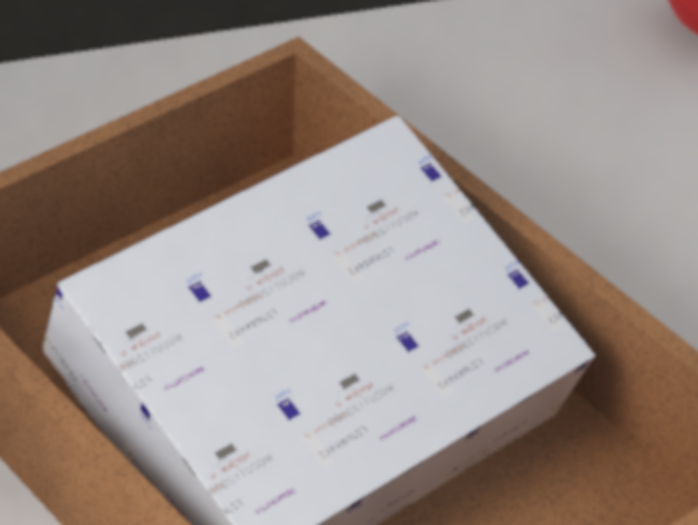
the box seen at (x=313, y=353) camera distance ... 98.8 centimetres.
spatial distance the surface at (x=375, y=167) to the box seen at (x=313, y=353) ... 11.2 centimetres.
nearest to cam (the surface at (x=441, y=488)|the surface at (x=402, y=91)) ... The surface at (x=441, y=488).
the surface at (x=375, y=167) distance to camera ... 105.2 centimetres.
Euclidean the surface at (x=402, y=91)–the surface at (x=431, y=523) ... 33.0 centimetres.
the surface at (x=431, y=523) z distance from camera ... 101.9 centimetres.
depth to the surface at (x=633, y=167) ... 122.0 centimetres.
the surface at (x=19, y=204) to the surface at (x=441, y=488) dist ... 25.6 centimetres.
